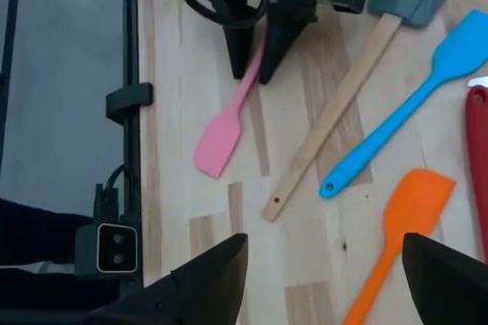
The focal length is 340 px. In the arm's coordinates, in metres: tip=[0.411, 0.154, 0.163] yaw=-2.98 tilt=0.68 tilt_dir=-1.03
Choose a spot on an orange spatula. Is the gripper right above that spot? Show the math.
Orange spatula: at (385, 255)
Going straight down, the gripper lands at: (369, 264)
Gap right in the image ≈ 0.013 m
Gap up in the image ≈ 0.006 m
Image right, in the arm's axes = (cos(yaw), sin(yaw)) = (cos(-2.98), sin(-2.98)) = (-0.987, -0.161)
Image up, in the arm's axes = (-sin(yaw), cos(yaw)) = (0.161, -0.987)
Move = gap right × image right + gap up × image up = 0.013 × (-0.987, -0.161) + 0.006 × (0.161, -0.987) = (-0.012, -0.008) m
New position = tip + move = (0.411, 0.154) + (-0.012, -0.008) = (0.399, 0.146) m
Distance to move = √((-0.012)² + (-0.008)²) = 0.014 m
Lined up (within 0.02 m)? 0.014 < 0.02, so yes
